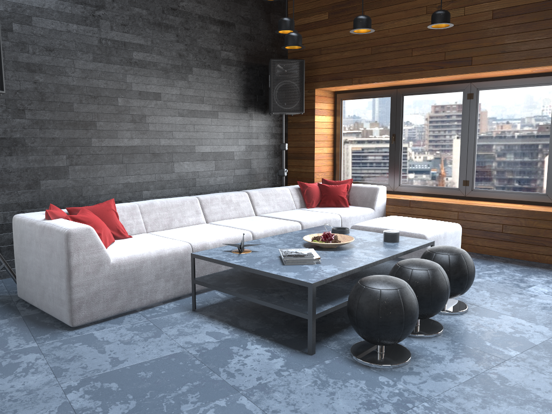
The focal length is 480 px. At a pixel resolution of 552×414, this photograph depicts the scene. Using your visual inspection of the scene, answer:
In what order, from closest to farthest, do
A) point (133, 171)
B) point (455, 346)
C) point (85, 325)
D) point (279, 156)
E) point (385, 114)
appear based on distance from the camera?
point (455, 346) < point (85, 325) < point (133, 171) < point (385, 114) < point (279, 156)

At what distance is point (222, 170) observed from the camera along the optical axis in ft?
20.2

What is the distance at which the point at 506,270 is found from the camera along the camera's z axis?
15.0 ft

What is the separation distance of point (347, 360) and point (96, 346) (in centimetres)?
150

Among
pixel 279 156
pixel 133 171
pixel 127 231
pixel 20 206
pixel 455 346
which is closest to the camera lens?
pixel 455 346

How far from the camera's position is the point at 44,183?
452 cm

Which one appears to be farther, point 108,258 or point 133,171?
point 133,171

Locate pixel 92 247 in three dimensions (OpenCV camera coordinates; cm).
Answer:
(-121, 28, 317)

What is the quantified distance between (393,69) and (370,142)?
45.4 inches

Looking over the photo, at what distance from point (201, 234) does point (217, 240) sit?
0.20m

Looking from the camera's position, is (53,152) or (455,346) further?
(53,152)

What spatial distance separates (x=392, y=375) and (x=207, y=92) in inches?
169

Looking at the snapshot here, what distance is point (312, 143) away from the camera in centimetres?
672

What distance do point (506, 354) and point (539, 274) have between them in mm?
2050

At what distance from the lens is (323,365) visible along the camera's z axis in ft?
8.67

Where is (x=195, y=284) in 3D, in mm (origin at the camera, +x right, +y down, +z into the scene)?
(-643, 634, 3842)

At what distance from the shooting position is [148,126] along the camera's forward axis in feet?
17.4

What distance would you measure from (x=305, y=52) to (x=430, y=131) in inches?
80.7

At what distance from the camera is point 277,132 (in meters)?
6.84

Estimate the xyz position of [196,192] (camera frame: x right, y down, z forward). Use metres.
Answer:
(-0.98, -0.16, 5.87)

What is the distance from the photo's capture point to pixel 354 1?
19.8 feet

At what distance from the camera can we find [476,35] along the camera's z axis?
509 centimetres
